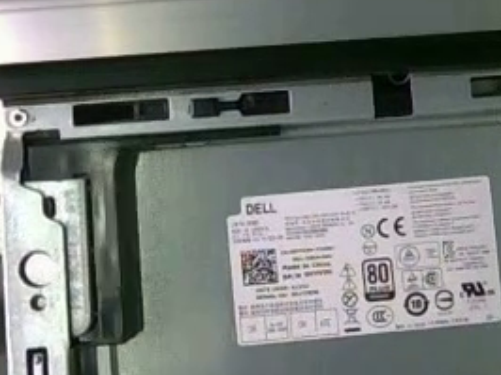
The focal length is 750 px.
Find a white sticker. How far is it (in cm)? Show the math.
Position in the image: (370, 259)
Edge pixels: (232, 273), (497, 248)
Size in the image = √((497 - 232)² + (273 - 248)²) = 266 px
True size ≈ 7.7 cm
Depth = focal length × true size / size in the image = 750 × 7.7 / 266 = 21.7 cm
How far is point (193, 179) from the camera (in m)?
0.215
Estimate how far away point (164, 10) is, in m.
0.380
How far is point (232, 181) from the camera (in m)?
0.215
